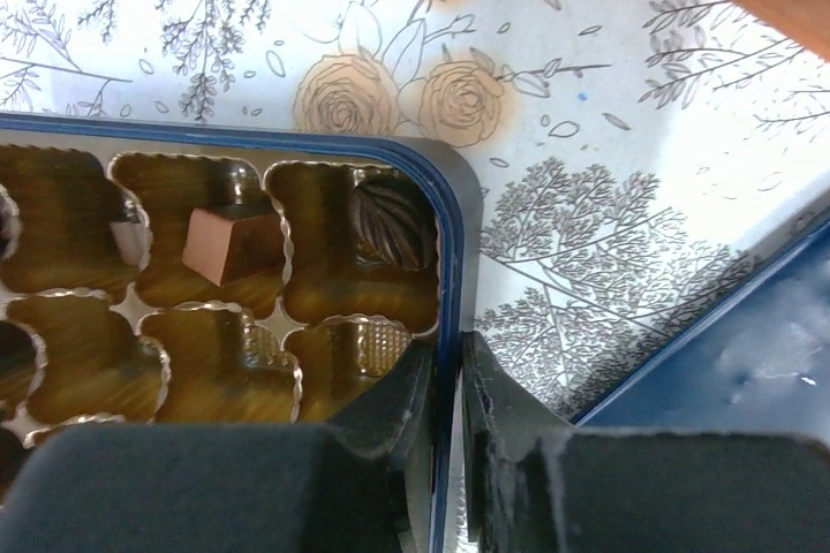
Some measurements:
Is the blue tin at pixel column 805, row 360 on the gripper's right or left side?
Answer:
Right.
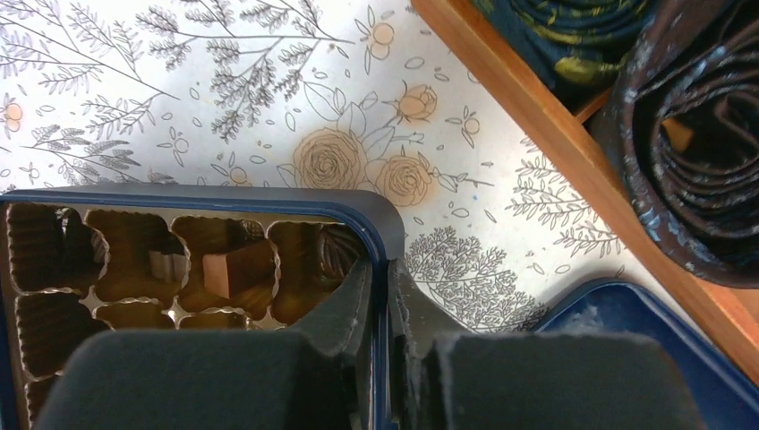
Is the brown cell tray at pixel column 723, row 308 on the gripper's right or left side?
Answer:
Right.
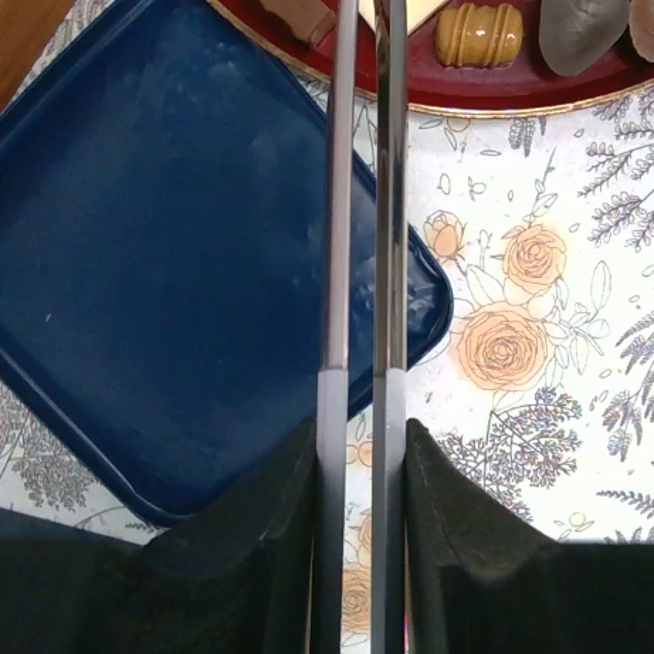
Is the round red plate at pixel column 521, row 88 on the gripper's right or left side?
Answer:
Right.
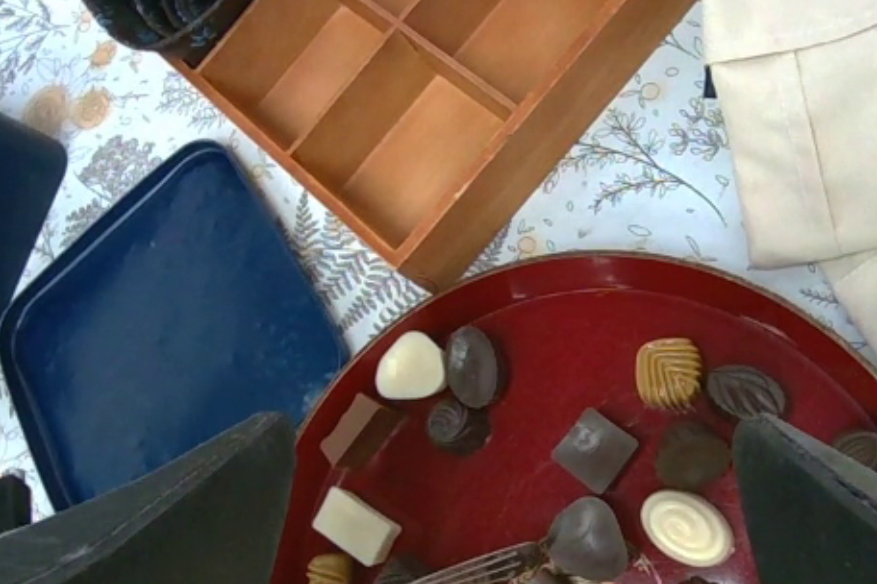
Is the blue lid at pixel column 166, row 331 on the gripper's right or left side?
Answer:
Left.
